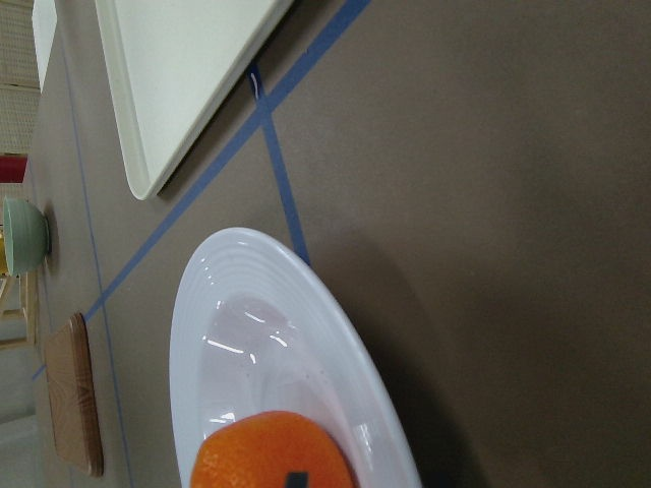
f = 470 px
The depth at the spot at pixel x=613, y=78 is 119 millimetres.
The z-distance from the camera to the spot at pixel x=457, y=125 is 156 millimetres.
The spot at pixel x=246, y=80 has a depth from the camera of 258 millimetres.
Measured from the camera, the spot at pixel x=601, y=167 is 123 millimetres away.
In the depth comparison of the spot at pixel x=458, y=126 and the spot at pixel x=390, y=167, the closer one is the spot at pixel x=458, y=126.
